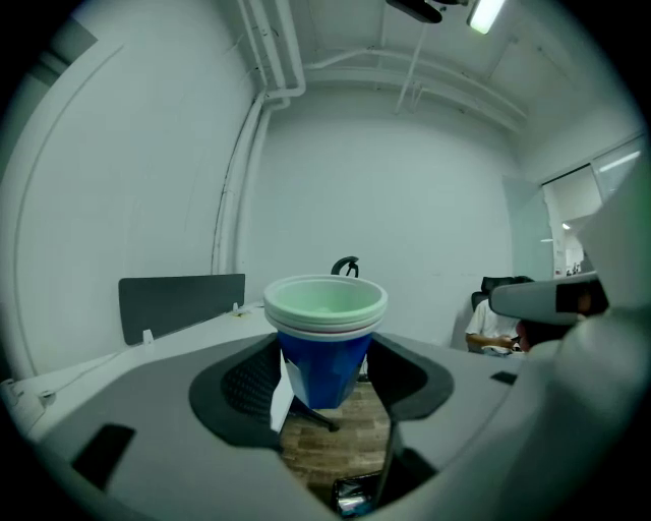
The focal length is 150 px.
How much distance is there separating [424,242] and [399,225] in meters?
0.288

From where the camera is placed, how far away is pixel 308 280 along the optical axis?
0.331 feet

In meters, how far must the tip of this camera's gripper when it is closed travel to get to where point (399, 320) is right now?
1.361

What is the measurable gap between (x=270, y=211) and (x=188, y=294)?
2.949ft

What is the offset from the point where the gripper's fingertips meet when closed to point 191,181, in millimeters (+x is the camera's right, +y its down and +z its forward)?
(-741, -490, 519)

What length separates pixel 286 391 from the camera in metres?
0.329

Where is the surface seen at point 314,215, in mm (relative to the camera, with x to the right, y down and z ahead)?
(-88, -381, 1244)

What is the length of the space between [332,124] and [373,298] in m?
1.889

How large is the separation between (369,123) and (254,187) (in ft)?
4.535

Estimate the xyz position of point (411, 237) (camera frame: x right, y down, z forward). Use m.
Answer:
(0.756, -0.205, 1.239)

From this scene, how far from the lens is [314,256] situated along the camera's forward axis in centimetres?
123.3

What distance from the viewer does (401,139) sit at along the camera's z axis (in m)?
1.271

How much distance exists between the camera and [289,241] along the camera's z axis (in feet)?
4.038

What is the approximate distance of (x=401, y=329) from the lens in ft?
3.987

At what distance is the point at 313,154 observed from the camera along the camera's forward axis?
4.169 feet

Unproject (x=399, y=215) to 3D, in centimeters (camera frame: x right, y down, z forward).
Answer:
(65.0, -40.3, 124.7)

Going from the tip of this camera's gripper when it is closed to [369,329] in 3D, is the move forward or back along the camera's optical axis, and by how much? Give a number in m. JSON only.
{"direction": "back", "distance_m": 0.043}

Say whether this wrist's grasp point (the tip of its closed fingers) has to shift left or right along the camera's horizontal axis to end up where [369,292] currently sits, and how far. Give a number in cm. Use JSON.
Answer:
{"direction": "right", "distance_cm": 2.0}

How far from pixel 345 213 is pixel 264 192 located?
72.7 centimetres

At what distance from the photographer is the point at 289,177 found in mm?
1253

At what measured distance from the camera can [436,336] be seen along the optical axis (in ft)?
3.904

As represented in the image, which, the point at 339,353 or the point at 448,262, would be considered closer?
the point at 339,353

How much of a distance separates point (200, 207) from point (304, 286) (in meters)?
1.014

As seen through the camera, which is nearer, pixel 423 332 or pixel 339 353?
pixel 339 353
